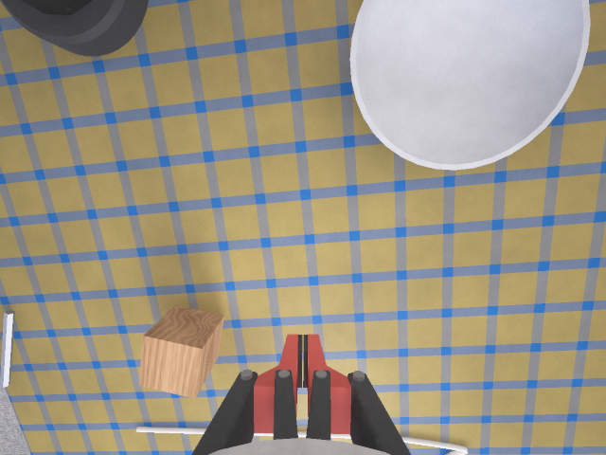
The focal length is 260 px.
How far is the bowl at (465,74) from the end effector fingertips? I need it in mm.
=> 192 mm
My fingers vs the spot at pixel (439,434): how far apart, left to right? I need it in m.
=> right: 0.117 m
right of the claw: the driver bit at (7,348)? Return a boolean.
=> false
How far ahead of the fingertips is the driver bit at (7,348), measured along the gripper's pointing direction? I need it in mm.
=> 79 mm
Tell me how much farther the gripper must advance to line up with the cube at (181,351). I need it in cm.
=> 2.9 cm
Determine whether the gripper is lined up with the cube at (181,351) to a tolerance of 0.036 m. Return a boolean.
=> false
